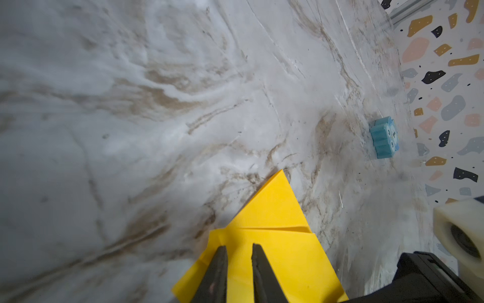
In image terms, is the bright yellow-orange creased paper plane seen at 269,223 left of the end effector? Nope.
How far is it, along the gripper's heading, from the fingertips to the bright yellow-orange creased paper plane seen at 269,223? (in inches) Roughly 1.0 inches.
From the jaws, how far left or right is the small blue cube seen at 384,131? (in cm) 22.2 centimetres right.
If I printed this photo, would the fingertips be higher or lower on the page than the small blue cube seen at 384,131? Lower.
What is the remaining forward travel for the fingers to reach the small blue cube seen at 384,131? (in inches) Roughly 7.2 inches.
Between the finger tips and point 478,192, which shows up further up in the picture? Point 478,192.
